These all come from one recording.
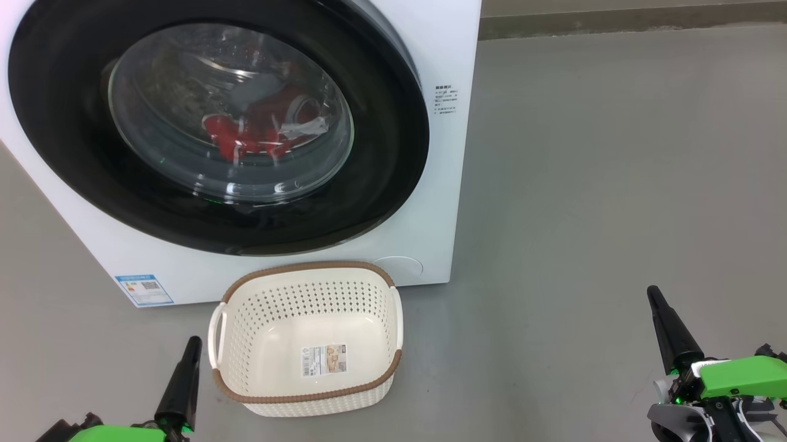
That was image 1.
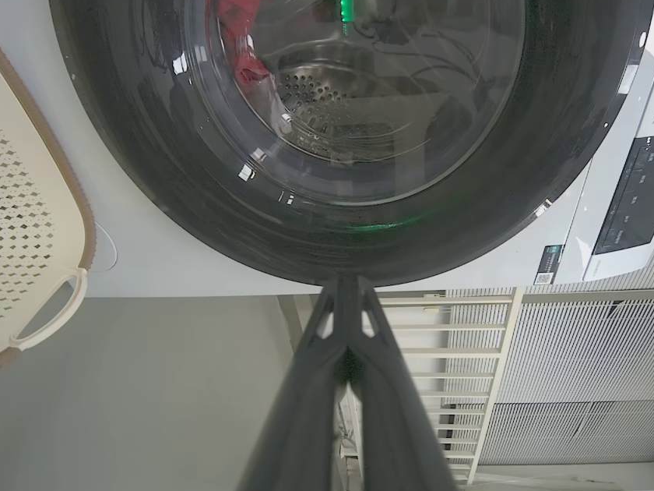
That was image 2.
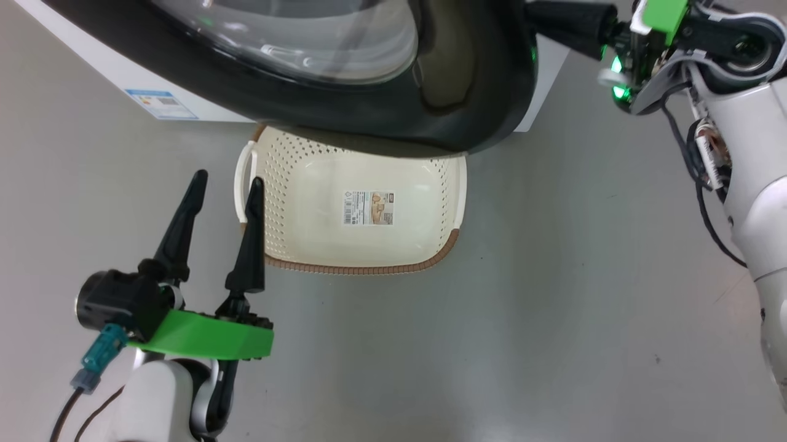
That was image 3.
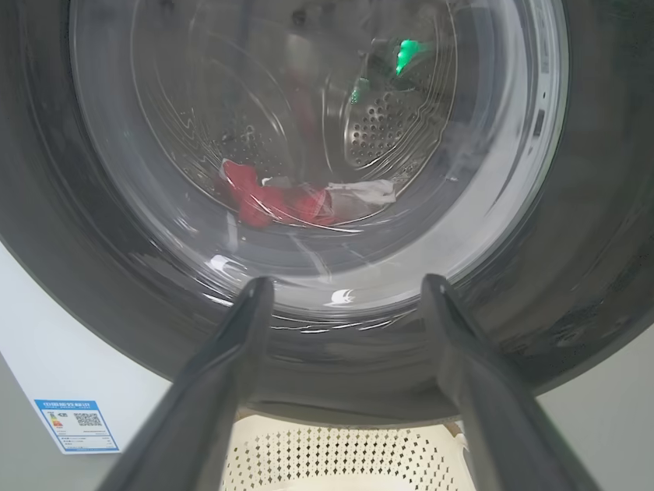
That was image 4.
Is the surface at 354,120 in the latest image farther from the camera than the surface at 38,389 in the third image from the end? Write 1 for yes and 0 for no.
0
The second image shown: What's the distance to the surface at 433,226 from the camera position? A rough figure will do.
42 cm
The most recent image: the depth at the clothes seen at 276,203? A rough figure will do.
42 cm
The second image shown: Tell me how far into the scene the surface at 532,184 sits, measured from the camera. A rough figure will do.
37 cm
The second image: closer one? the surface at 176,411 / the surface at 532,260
the surface at 532,260
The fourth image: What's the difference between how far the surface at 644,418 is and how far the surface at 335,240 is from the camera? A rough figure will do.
22 cm
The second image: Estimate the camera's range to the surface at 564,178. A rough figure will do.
36 cm
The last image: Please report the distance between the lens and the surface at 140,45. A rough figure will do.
30 cm
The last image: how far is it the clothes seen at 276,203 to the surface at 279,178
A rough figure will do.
3 cm
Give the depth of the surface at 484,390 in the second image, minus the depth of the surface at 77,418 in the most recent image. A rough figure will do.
159 cm
